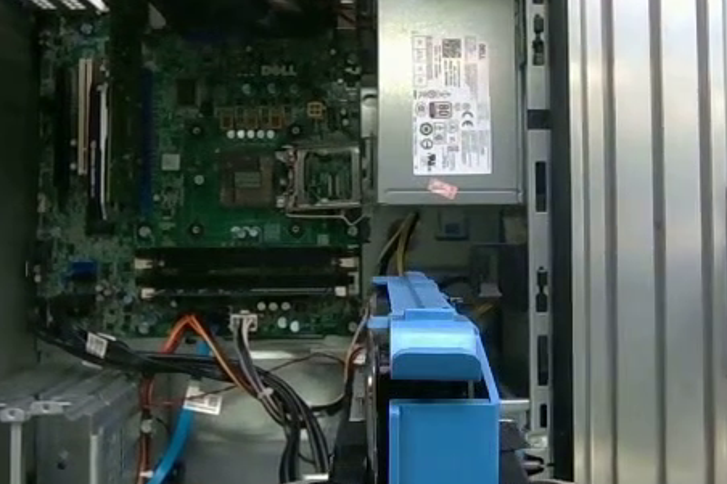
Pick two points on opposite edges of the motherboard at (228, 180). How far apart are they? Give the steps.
Actual size: about 24.4 cm
Opposite edges: (39, 175), (362, 185)
Size in pixels = sqrt((362 - 39)^2 + (185 - 175)^2) = 323 px
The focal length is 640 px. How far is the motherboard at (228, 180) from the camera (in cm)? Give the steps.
Distance from the camera = focal length * actual size / size in pixels = 640 * 24.4 / 323 = 48.3 cm
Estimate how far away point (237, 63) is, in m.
0.48
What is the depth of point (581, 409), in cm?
51.0
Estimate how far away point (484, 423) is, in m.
0.12
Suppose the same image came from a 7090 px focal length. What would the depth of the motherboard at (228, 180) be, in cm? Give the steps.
Distance from the camera = focal length * actual size / size in pixels = 7090 * 24.4 / 323 = 535.6 cm
